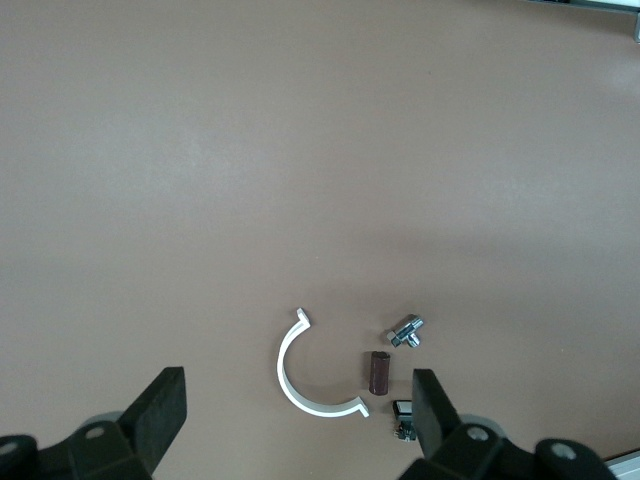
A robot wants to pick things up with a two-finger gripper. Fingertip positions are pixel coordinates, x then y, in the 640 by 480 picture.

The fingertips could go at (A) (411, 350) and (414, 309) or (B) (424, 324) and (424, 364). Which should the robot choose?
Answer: A

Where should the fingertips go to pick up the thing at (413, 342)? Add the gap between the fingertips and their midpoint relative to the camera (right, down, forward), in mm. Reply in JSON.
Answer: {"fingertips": [[397, 319], [417, 348]], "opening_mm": 59, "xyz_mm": [133, 141, 607]}

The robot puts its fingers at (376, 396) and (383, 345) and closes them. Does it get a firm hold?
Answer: Yes

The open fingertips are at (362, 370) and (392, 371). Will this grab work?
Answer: Yes

